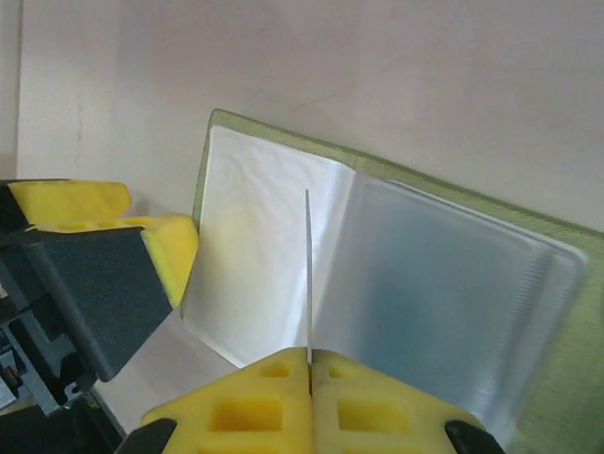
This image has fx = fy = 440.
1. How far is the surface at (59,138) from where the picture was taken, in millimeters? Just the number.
404
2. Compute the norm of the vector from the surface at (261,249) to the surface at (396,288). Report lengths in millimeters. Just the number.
73
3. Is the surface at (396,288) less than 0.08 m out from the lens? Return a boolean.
False
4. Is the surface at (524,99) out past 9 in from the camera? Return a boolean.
False
